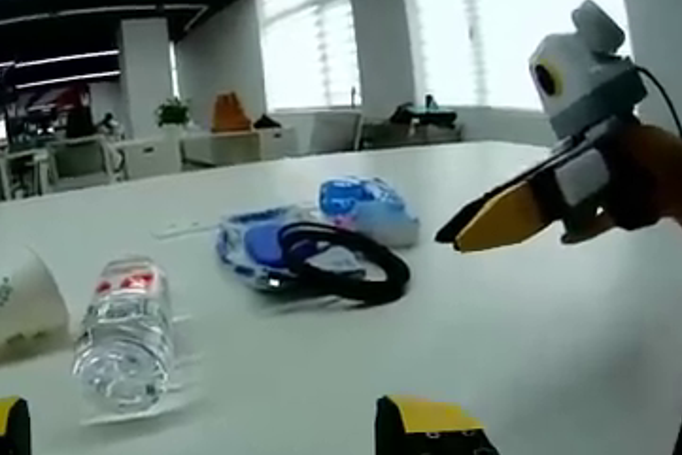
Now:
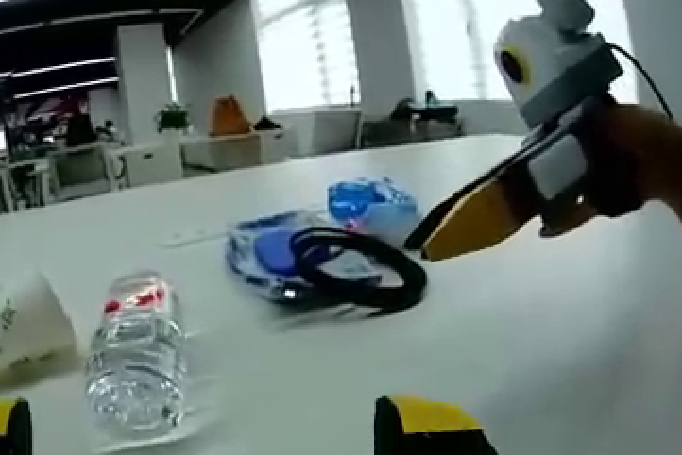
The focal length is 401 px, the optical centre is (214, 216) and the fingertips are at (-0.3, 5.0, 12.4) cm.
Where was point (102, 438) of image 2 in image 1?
[89, 410]
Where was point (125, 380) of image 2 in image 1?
[113, 353]
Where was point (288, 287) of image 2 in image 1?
[272, 277]
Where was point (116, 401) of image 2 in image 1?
[102, 373]
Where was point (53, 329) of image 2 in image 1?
[48, 308]
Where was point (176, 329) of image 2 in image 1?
[164, 313]
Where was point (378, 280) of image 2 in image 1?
[363, 274]
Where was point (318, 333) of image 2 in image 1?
[303, 321]
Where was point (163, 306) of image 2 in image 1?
[152, 289]
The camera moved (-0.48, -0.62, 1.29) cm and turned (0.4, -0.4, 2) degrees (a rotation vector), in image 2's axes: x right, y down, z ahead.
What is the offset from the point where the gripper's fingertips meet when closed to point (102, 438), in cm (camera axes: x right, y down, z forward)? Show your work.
Same point in image 1: (89, 410)
Lens distortion: too large to triangulate
Estimated depth ≈ 19.8 cm
Right of the camera ≈ -6.4 cm
Down from the camera ≈ 12.7 cm
Offset = (right, down, depth) - fingertips = (-6.4, 12.7, 19.8) - (-0.3, 5.0, 12.4) = (-6.1, 7.7, 7.4) cm
Between the fingers? no
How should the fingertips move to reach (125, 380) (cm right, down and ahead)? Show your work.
Same point in image 1: (113, 353)
Lens distortion: too large to triangulate
Estimated depth ≈ 18.8 cm
Right of the camera ≈ -4.5 cm
Down from the camera ≈ 8.3 cm
Offset = (right, down, depth) - fingertips = (-4.5, 8.3, 18.8) - (-0.3, 5.0, 12.4) = (-4.2, 3.3, 6.4) cm
Between the fingers? no
